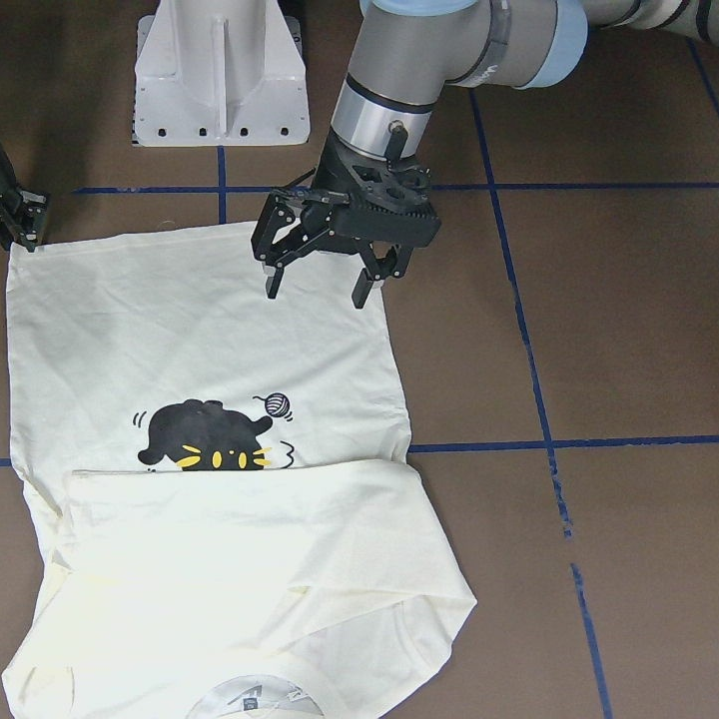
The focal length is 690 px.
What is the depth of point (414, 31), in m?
0.488
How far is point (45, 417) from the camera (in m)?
0.839
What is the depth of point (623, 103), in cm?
111.6
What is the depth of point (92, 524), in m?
0.782
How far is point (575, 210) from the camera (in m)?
1.011
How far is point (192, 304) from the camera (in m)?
0.916
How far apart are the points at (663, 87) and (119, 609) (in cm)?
114.6
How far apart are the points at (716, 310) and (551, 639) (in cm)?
52.9
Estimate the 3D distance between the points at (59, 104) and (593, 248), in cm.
82.2
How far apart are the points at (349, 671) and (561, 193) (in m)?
0.735
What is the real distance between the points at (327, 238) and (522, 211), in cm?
51.6
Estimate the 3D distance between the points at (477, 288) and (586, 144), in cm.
33.0
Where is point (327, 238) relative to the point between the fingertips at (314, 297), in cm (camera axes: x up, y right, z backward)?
4.6, 0.7, 7.2
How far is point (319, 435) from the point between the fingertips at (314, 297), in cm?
21.9
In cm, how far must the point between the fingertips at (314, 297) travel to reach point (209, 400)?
23.3
